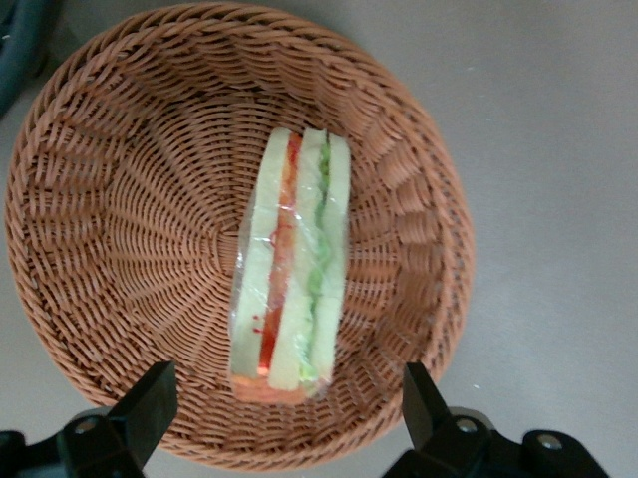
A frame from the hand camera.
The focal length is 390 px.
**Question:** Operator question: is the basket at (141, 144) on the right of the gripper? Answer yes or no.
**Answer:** No.

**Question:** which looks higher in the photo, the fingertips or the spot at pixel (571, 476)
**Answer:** The fingertips.

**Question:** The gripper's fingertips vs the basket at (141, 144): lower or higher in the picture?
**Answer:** Lower.

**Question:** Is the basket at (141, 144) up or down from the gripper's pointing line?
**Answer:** Up.

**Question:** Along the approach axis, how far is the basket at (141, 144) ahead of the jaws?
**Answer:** Approximately 4.8 in.

